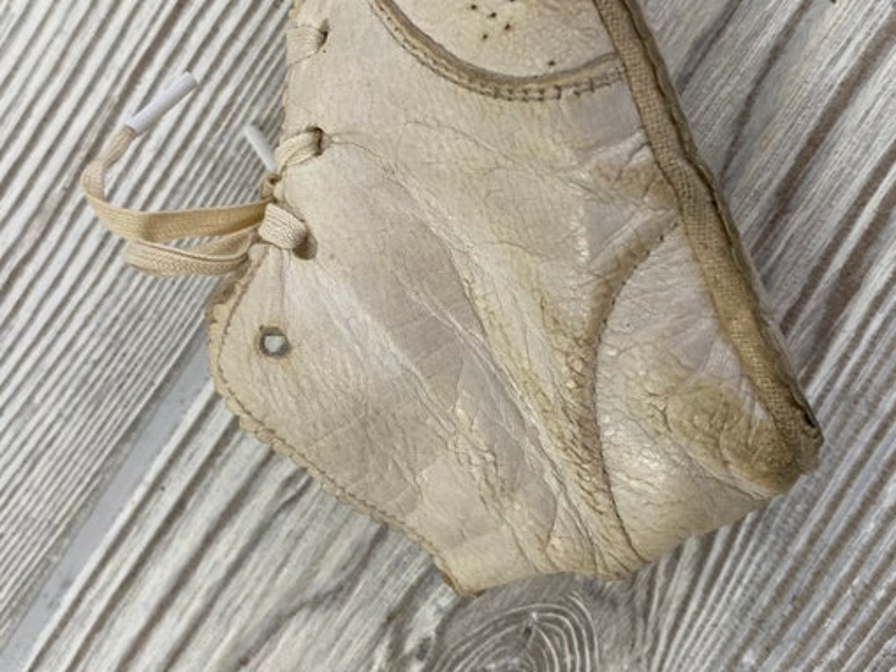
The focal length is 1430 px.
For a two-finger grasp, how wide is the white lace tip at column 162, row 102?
I'd estimate 0.3 centimetres.
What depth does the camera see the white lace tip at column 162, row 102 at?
Around 23.1 centimetres.
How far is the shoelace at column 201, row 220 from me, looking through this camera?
Estimated at 22.7 centimetres.
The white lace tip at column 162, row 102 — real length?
It's 1.3 centimetres long.
